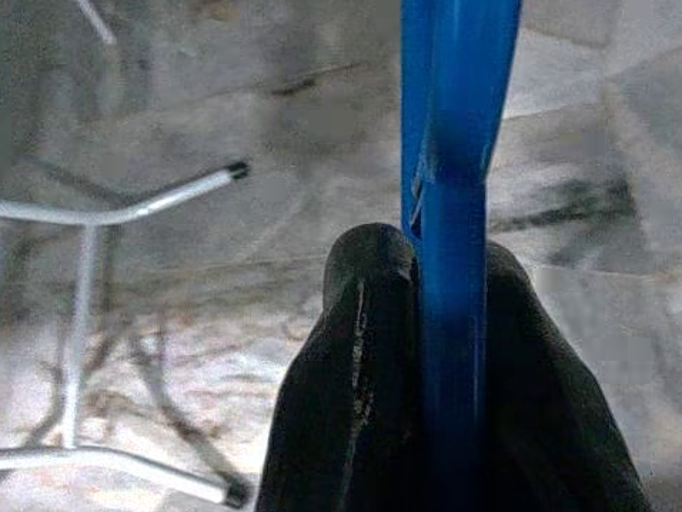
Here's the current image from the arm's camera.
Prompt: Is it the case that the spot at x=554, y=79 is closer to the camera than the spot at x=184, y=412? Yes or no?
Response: Yes.

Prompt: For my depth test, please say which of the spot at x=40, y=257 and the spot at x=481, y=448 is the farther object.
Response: spot at x=40, y=257

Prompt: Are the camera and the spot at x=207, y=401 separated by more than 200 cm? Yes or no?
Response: No.

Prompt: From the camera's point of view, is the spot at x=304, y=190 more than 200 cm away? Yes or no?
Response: No.

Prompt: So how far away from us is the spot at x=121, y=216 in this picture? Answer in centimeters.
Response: 84.9

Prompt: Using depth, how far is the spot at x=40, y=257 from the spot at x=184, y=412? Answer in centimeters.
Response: 42.4

